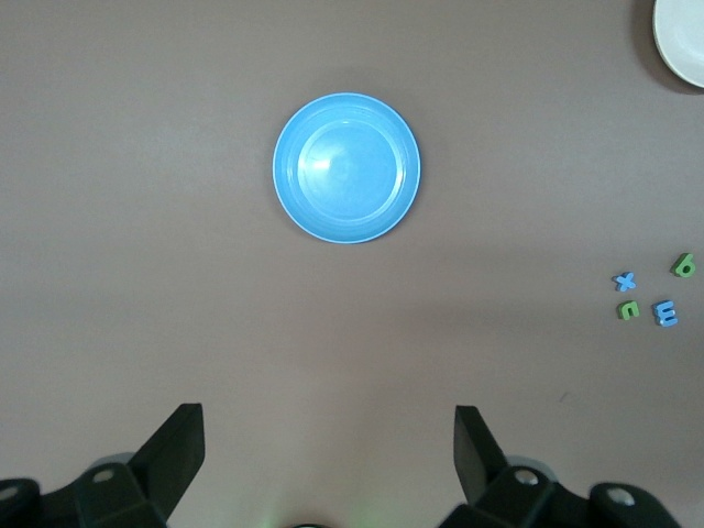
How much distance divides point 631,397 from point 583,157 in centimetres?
37.4

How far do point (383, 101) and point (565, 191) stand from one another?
11.28 inches

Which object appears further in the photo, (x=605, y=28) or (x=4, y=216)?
(x=4, y=216)

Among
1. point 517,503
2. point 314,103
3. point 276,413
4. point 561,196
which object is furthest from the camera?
point 276,413

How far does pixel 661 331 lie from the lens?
0.633m

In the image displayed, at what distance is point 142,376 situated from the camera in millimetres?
659

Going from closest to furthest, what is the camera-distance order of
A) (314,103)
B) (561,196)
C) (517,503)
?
(517,503) → (314,103) → (561,196)

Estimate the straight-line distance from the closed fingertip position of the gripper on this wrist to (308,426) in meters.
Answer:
0.540

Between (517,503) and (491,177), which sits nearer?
(517,503)

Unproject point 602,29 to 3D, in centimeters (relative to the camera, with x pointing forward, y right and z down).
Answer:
(56.3, 32.8, -31.9)

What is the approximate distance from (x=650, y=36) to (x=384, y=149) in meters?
0.382

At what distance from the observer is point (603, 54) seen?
0.568 m

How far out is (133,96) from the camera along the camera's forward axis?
23.11 inches

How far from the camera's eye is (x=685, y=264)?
606mm

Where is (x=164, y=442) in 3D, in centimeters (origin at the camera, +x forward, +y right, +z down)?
(12.2, -5.5, 5.0)

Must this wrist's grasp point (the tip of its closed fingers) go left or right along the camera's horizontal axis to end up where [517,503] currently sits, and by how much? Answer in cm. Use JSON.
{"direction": "right", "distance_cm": 4.7}

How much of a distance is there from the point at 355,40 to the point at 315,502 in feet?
2.304

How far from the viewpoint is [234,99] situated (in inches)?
23.06

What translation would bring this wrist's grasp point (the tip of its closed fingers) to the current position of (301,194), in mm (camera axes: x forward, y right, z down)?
(432, -64, -166)

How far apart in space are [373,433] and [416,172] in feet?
1.327

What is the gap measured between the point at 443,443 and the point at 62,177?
2.284 ft

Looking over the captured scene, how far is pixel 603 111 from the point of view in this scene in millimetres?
581

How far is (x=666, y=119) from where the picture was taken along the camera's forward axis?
22.87 inches

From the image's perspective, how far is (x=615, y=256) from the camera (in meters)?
0.615

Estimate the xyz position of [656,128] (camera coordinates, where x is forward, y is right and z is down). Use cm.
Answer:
(58.3, 41.5, -19.4)

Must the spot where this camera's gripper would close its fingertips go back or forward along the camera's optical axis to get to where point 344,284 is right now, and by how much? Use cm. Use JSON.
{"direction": "forward", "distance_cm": 46.3}
